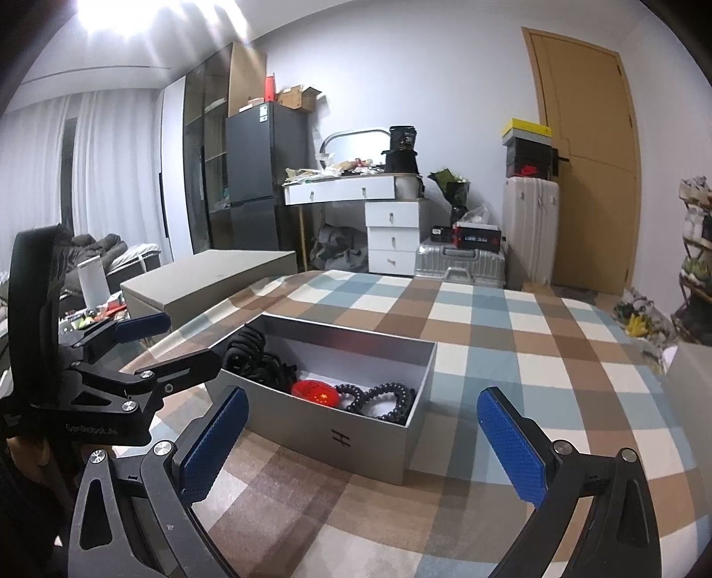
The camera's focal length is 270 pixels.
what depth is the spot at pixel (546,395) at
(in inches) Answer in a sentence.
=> Relative to the camera, the spot at pixel (546,395) sits at a depth of 8.8 inches.
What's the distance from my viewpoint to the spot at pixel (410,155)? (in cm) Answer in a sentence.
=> From where the picture was taken, the spot at pixel (410,155) is about 147.2 centimetres away.
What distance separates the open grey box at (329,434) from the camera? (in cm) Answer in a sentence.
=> The camera is separated from the open grey box at (329,434) by 16.0 centimetres.
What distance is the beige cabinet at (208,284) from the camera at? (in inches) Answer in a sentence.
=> The depth of the beige cabinet at (208,284) is 17.7 inches.
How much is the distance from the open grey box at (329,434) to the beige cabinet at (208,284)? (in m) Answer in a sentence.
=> Going straight from the open grey box at (329,434) to the beige cabinet at (208,284) covers 0.413 metres.
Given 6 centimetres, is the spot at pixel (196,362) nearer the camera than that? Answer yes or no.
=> no
